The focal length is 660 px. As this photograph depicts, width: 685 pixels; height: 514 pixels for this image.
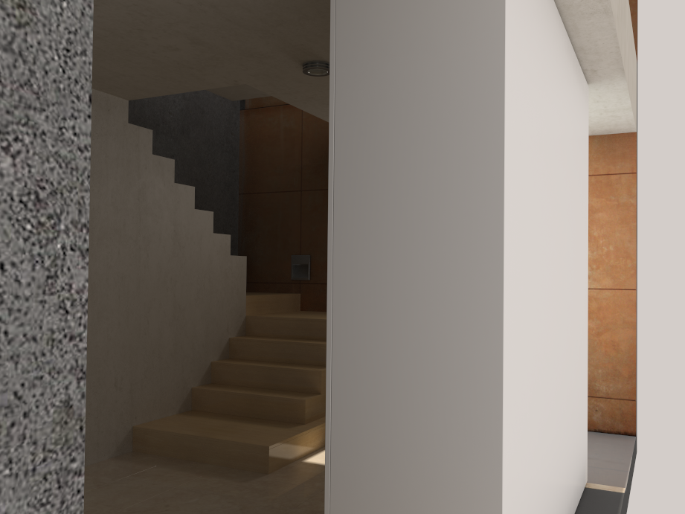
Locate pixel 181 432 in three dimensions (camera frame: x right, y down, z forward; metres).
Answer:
(-1.11, 1.21, 4.54)

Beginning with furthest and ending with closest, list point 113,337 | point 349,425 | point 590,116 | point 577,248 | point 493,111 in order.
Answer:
point 590,116
point 113,337
point 577,248
point 349,425
point 493,111

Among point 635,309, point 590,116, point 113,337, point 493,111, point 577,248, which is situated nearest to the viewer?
point 493,111

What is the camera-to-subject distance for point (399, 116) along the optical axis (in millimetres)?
2155

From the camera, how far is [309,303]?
684 centimetres

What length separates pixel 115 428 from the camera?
4561 mm

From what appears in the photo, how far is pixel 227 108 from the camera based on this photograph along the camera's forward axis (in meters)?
7.09

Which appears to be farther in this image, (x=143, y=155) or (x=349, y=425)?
(x=143, y=155)

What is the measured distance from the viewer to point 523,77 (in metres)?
2.27

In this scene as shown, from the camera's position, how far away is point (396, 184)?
215cm

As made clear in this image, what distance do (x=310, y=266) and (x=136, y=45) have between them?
3.62 m

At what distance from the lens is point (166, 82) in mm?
4239

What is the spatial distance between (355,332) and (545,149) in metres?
1.14

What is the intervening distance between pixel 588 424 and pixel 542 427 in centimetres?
336

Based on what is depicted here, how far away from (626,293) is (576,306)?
86.2 inches

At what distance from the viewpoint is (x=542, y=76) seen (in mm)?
2615

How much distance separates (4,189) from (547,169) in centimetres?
267

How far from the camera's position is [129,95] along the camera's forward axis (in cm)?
455

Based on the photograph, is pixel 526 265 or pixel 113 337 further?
pixel 113 337

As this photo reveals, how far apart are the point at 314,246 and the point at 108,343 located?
2.76 m

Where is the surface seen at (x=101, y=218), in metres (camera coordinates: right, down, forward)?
(-1.63, -0.26, 4.45)

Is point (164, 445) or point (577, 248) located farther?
point (164, 445)

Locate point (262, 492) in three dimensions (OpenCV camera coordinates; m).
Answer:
(-0.47, 1.38, 3.84)
